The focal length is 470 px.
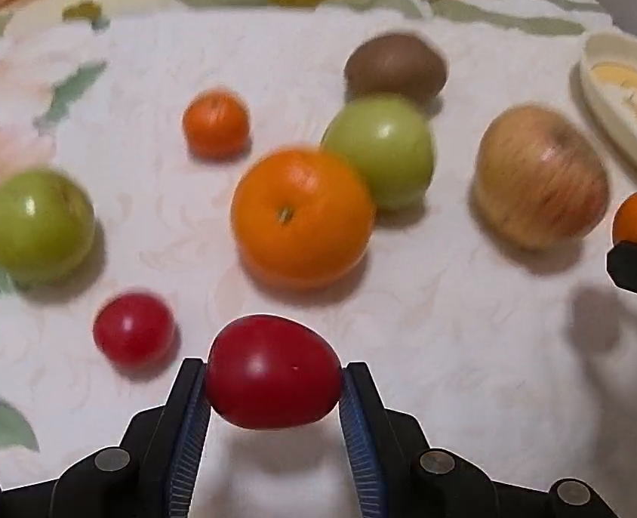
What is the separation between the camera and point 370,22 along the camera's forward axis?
0.328 meters

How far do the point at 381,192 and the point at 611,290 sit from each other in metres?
0.142

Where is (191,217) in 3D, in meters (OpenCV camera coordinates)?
(-0.061, -0.020, 0.218)

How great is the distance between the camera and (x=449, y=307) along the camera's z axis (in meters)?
0.205

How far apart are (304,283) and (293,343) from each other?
3.04 inches

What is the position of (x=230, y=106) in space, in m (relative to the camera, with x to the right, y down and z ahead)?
(-0.043, -0.077, 0.223)

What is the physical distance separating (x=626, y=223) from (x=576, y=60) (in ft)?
0.890

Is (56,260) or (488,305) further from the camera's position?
(488,305)

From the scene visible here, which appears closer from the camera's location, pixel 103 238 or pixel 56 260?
pixel 56 260

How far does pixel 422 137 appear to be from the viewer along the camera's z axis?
0.198m

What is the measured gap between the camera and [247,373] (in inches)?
4.07

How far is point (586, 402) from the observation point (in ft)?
0.604

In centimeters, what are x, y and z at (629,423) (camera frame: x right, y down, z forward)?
(15.4, 7.9, 17.9)

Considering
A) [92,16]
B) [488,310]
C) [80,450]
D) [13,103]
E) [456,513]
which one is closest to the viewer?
[456,513]

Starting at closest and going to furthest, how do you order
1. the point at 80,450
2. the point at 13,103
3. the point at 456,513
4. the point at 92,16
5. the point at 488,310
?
the point at 456,513 → the point at 80,450 → the point at 488,310 → the point at 13,103 → the point at 92,16

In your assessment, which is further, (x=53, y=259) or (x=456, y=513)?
(x=53, y=259)

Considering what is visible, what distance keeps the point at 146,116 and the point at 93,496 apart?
0.771 feet

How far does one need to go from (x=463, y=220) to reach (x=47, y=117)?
254mm

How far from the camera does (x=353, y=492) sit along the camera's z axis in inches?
6.26

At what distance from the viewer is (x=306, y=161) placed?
178 millimetres

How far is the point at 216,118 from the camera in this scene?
8.64 inches

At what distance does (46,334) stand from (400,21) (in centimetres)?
33.0

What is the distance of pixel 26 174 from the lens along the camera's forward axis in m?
0.167
